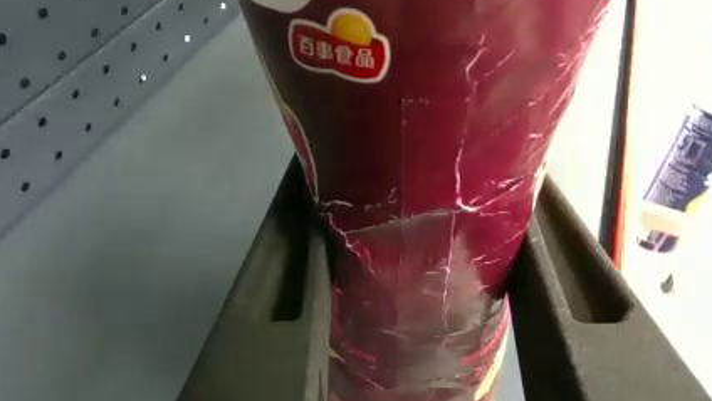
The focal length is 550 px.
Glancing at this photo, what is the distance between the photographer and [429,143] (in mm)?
68

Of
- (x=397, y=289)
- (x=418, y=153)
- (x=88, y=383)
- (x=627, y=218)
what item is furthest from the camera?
(x=627, y=218)

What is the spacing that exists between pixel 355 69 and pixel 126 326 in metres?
0.228

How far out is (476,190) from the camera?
0.248ft

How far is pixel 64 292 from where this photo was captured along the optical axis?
0.265 m

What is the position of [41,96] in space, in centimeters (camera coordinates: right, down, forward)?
(-16.4, -5.4, 28.7)

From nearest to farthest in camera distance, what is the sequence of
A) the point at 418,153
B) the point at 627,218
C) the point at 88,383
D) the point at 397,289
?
the point at 418,153 < the point at 397,289 < the point at 88,383 < the point at 627,218

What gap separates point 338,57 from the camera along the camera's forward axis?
62mm

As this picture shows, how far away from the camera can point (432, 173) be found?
7.2cm

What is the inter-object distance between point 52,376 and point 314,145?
218mm

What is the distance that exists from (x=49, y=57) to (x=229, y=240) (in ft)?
0.441

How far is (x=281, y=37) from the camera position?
6.5 centimetres

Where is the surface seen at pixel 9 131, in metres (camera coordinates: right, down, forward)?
(-0.173, -0.034, 0.276)

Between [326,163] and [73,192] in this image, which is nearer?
[326,163]

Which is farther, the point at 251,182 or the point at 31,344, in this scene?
the point at 251,182

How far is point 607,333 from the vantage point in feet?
0.252

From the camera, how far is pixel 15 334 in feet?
0.822

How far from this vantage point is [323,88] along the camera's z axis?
0.220ft

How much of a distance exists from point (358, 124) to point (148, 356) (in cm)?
21.1

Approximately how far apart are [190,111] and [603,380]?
1.087ft

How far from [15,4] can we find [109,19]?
0.197 feet

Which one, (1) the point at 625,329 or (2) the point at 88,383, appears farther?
(2) the point at 88,383

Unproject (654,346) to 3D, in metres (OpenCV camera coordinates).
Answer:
(0.041, 0.020, 0.075)
